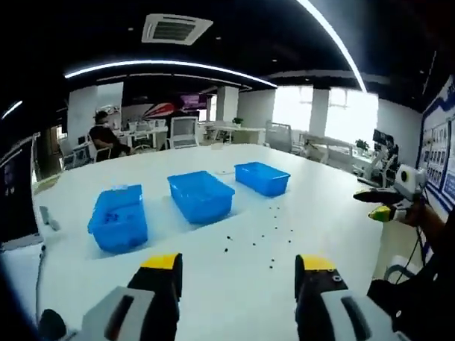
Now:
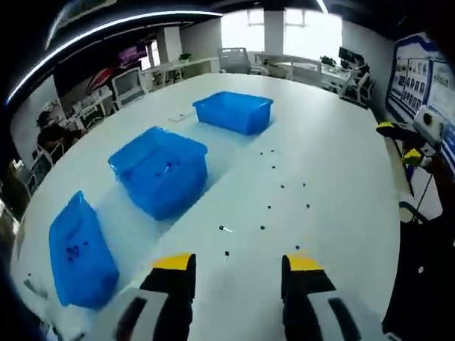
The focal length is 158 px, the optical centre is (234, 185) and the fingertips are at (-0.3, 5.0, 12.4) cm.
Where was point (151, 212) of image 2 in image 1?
[187, 216]
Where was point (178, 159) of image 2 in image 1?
[215, 194]
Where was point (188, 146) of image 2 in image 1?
[223, 188]
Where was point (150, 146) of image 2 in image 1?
[198, 181]
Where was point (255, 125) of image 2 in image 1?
[272, 190]
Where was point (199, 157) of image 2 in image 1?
[228, 195]
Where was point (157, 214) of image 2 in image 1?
[191, 219]
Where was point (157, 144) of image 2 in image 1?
[204, 182]
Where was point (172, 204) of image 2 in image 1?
[203, 217]
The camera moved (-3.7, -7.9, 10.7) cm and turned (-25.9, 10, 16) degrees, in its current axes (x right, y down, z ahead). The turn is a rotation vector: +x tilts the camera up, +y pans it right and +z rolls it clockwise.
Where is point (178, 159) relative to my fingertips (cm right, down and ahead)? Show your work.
Same point in image 1: (215, 194)
Lens distortion: too large to triangulate
Depth ≈ 26.9 cm
Right of the camera ≈ -10.1 cm
Down from the camera ≈ -4.7 cm
From the fingertips = (right, down, depth) − fingertips = (-10.1, -4.7, 26.9) − (-0.3, 5.0, 12.4) = (-9.8, -9.7, 14.5) cm
Between the fingers? no
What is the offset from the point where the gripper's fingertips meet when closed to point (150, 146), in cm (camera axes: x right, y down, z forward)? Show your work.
Same point in image 1: (198, 181)
Lens distortion: too large to triangulate
Depth ≈ 28.2 cm
Right of the camera ≈ -17.2 cm
Down from the camera ≈ -7.9 cm
From the fingertips = (right, down, depth) − fingertips = (-17.2, -7.9, 28.2) − (-0.3, 5.0, 12.4) = (-16.9, -12.9, 15.8) cm
Between the fingers? no
